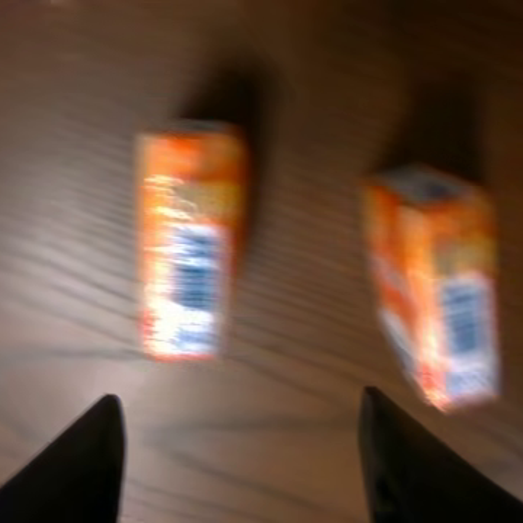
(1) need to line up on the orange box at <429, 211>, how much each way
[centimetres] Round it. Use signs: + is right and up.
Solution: [+6, +2]
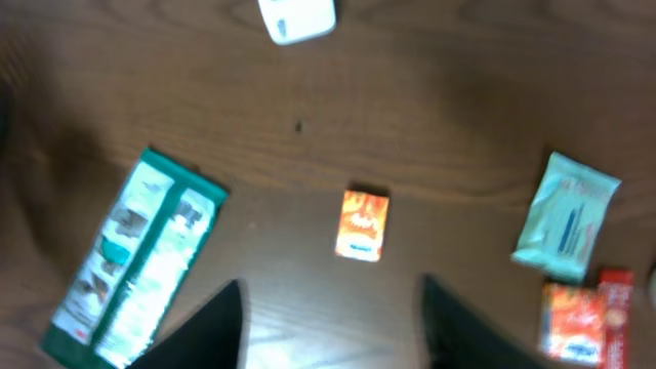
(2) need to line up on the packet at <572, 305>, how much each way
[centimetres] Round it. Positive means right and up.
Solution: [+27, -20]
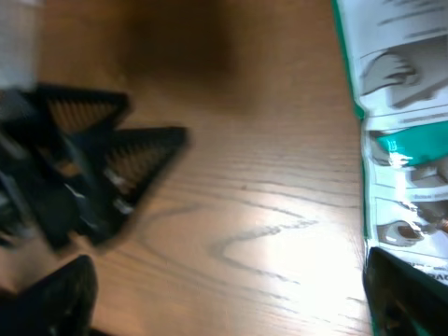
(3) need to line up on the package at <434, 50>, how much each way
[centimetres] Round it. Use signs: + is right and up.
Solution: [+12, +6]
